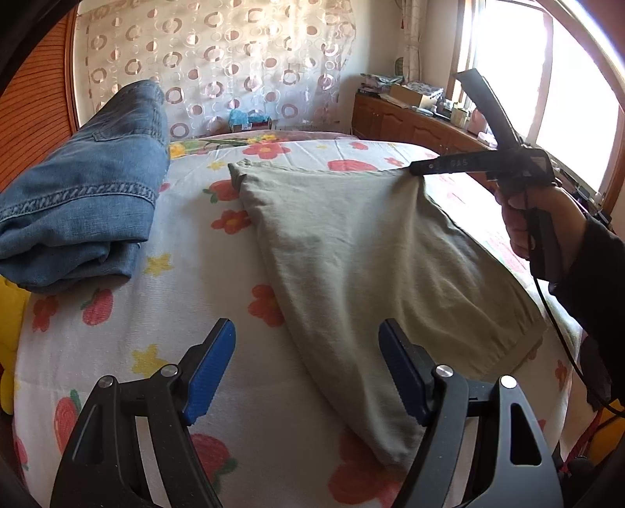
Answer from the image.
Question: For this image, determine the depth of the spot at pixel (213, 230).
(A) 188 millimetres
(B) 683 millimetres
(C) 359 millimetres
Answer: A

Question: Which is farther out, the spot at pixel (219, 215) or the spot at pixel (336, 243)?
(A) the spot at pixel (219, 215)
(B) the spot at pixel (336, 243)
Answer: A

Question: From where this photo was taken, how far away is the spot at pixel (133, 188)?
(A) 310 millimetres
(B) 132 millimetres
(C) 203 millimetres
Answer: B

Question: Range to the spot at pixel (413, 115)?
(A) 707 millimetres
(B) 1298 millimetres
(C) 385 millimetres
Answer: B

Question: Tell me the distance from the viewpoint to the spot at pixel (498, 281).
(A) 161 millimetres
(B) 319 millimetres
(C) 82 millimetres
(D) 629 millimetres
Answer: A

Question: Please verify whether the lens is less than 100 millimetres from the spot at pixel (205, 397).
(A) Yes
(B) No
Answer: A

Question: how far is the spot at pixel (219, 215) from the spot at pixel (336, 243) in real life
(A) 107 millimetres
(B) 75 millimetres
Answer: A

